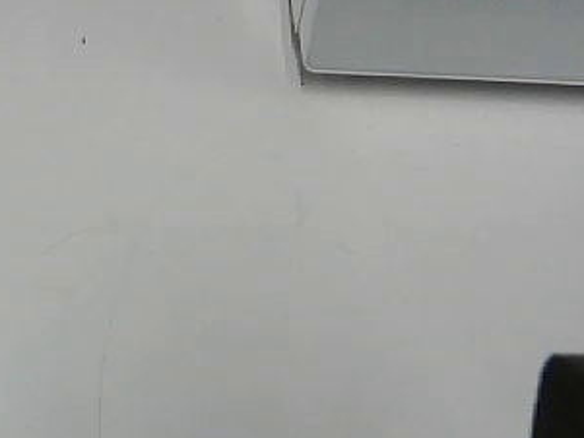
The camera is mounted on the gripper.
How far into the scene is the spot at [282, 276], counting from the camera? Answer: 47.3 cm, roughly.
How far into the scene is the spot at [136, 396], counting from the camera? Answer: 41.5 cm, roughly.
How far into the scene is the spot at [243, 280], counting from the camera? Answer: 46.8 cm, roughly.
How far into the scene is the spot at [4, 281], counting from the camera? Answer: 44.5 cm, roughly.
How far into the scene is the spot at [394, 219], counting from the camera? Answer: 50.8 cm, roughly.
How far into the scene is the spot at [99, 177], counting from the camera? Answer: 49.9 cm, roughly.
